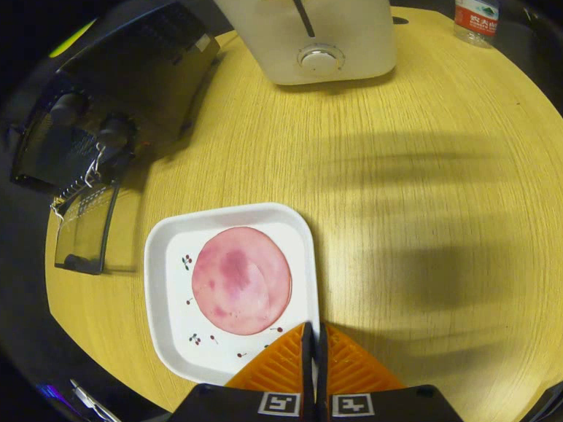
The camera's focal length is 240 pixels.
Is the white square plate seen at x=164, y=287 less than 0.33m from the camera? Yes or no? yes
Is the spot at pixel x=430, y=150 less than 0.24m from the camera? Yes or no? yes
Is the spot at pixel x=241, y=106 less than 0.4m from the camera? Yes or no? yes
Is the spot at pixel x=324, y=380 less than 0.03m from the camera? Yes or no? no
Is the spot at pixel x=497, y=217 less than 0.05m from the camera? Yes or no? no
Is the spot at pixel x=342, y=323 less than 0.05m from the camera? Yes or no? no
